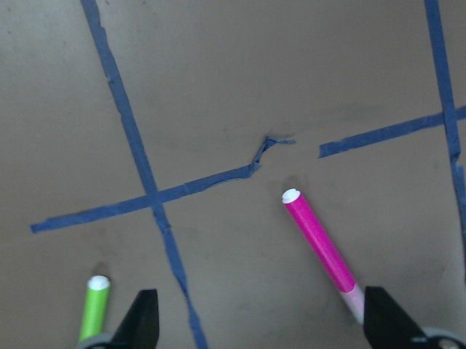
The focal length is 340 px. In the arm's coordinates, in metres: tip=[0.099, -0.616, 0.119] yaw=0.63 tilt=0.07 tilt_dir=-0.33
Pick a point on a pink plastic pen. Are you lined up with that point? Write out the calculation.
Pink plastic pen: pixel (296, 205)
Going straight down, the gripper lands at: (244, 225)
Offset right in the picture ~ 0.040 m
Offset up in the picture ~ 0.019 m
Picture right, in the arm's axes = (cos(yaw), sin(yaw)) = (cos(0.63), sin(0.63)) = (0.808, 0.589)
Picture up, in the arm's axes = (-sin(yaw), cos(yaw)) = (-0.589, 0.808)
Move = offset right * picture right + offset up * picture up = 0.040 * (0.808, 0.589) + 0.019 * (-0.589, 0.808) = (0.021, 0.039) m
Target = tip + move = (0.099, -0.616) + (0.021, 0.039) = (0.120, -0.577) m
Distance to move = sqrt(0.021**2 + 0.039**2) = 0.044 m
Lined up (within 0.02 m)? 0.044 >= 0.02, so no
